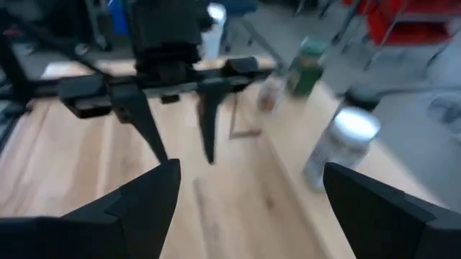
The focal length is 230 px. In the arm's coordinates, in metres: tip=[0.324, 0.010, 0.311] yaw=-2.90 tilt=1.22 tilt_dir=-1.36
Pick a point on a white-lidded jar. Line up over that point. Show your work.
White-lidded jar: pixel (353, 129)
Where the gripper would land: below the picture
Offset right in the picture: about 0.126 m
Offset up in the picture: about 0.120 m
Picture right, in the arm's axes = (cos(yaw), sin(yaw)) = (cos(-2.90), sin(-2.90)) = (-0.971, -0.239)
Picture up, in the arm's axes = (-sin(yaw), cos(yaw)) = (0.239, -0.971)
Move = offset right * picture right + offset up * picture up = 0.126 * (-0.971, -0.239) + 0.120 * (0.239, -0.971) = (-0.094, -0.147) m
New position = tip + move = (0.324, 0.010) + (-0.094, -0.147) = (0.230, -0.137) m
Length of the move = sqrt((-0.094)^2 + (-0.147)^2) = 0.174 m
Lined up already (within 0.02 m)? 0.174 >= 0.02, so no
